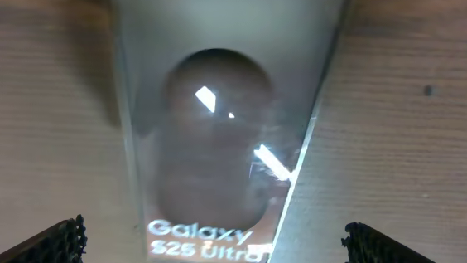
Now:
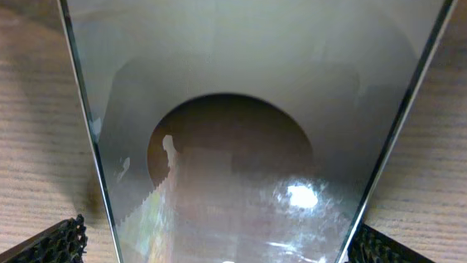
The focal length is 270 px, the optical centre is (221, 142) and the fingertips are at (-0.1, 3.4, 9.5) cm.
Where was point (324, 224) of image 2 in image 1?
[284, 145]
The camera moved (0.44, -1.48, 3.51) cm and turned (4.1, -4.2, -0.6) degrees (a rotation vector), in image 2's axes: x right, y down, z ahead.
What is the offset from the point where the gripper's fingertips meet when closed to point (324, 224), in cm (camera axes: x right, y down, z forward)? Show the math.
In image 1: (284, 145)
Lens distortion: small
Without the rotation = (284, 145) rotated by (-4.1, 4.2, 0.6) degrees = (305, 165)
Disparity in y = 165 - 224 = -59 px
Pixels from centre = 165 - 142 = 23 px
Depth = (focal length * move down - pixels from centre * move ahead) / disparity = (270 * (-1.48) - 23 * 3.51) / (-59) = (-399.6 - 80.73) / (-59) = -480.33 / (-59) = 8.1 cm
Right of the camera = (x - centre x) * depth / focal length = (324 - 221) * 8.1 / 270 = 3.1 cm
Down from the camera = (y - centre y) * depth / focal length = (224 - 142) * 8.1 / 270 = 2.5 cm
From the fingertips = (right, down, depth) - fingertips = (3.1, 2.5, 8.1) - (-0.1, 3.4, 9.5) = (3.2, -0.9, -1.4) cm
Would the fingertips close on that exact spot? maybe
